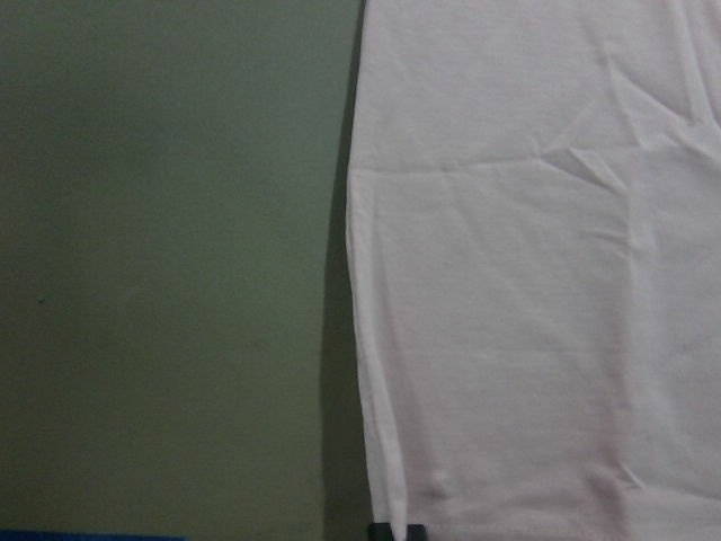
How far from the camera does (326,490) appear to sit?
16.7 cm

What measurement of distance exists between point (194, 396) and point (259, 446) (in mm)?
26

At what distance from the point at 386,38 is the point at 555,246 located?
96 mm

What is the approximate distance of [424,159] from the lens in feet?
0.60

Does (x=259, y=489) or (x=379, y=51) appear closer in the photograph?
(x=259, y=489)

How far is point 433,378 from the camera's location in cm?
17.6

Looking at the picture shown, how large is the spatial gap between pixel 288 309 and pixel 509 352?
0.253ft

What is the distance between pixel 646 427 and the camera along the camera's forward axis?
18.4 cm

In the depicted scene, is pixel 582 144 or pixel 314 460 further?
pixel 582 144

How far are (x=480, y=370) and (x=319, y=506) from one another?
2.71 inches

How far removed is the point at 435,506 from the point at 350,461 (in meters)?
0.03

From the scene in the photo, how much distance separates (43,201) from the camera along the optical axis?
0.547 feet

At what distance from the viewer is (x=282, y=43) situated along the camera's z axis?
183 mm

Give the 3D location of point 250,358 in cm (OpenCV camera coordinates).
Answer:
(-3.6, 2.8, 16.9)

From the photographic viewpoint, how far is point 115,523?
159mm

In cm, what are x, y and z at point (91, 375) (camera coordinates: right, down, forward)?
(-8.4, 3.2, 16.3)

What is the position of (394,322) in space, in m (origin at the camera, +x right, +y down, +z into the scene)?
(0.011, 0.017, 0.176)

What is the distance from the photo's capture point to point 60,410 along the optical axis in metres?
0.16

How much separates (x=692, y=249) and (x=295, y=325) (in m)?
0.15

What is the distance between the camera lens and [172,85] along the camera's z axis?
0.578ft

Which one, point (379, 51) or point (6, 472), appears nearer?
point (6, 472)
